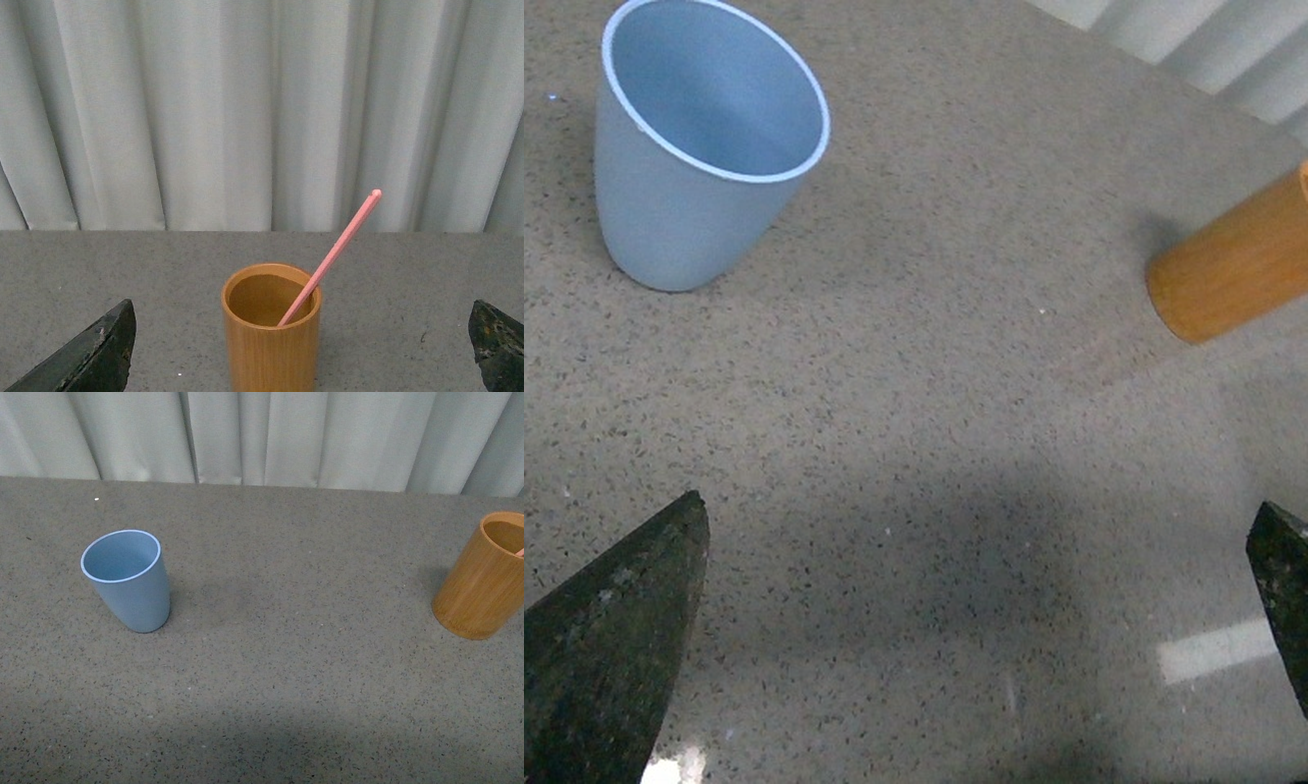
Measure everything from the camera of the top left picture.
Suppose you drive the end effector forward by 6 centimetres. Would you still come up short of the holder at [271, 357]?

Yes

How far the fingers are from the single salmon-pink chopstick at [333, 257], in cm?

The fingertips are 22.3 centimetres from the single salmon-pink chopstick at [333, 257].

how far left right up down to get on the holder at [271, 357]
Report lengths in cm.

Just 0.0 centimetres left and 18.2 centimetres down.

